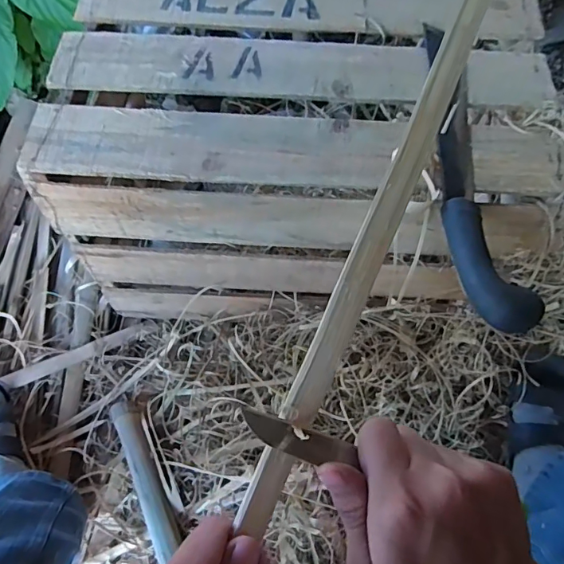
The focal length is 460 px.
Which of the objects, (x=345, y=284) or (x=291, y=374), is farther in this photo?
(x=291, y=374)

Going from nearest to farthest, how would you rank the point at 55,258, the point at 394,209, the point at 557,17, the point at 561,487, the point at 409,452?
the point at 409,452 → the point at 394,209 → the point at 561,487 → the point at 55,258 → the point at 557,17

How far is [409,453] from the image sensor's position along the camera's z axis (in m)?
0.227

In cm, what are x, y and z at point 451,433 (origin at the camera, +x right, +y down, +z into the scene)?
(24.1, 21.9, 65.3)

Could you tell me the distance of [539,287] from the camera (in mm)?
625

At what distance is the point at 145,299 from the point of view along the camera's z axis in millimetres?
748

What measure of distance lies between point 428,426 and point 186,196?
1.484 ft

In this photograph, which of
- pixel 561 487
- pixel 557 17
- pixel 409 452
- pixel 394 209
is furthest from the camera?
pixel 557 17

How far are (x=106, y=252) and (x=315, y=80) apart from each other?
343 mm

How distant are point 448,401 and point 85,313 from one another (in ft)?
2.023

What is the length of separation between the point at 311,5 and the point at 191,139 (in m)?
0.264

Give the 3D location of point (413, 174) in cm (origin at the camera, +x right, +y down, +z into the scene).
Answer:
(7.3, -5.8, 27.1)

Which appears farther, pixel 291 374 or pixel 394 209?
pixel 291 374

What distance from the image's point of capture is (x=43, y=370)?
2.439 feet

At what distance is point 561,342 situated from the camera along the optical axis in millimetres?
655

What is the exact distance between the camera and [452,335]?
0.670 m

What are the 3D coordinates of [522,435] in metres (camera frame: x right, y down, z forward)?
(0.325, 0.211, 0.625)

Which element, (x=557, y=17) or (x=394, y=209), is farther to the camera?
(x=557, y=17)

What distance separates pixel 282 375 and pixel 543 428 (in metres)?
0.356

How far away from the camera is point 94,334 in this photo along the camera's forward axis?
2.621 feet

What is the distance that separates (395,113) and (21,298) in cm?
69.0

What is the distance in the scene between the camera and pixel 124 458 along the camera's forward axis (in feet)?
2.279

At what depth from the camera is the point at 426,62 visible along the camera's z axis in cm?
57.5
